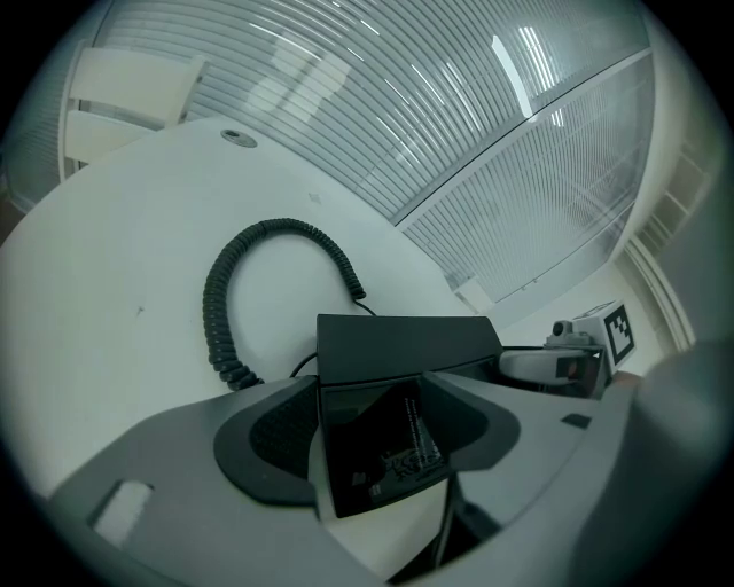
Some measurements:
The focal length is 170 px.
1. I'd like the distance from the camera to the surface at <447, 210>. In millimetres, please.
510mm.
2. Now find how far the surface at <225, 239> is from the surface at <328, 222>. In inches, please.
6.0in.
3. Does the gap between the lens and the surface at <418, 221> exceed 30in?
No.
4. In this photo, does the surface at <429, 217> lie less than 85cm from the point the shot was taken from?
Yes.
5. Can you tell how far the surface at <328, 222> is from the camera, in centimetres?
24.2cm.
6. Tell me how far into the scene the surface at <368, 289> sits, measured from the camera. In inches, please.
8.9in.
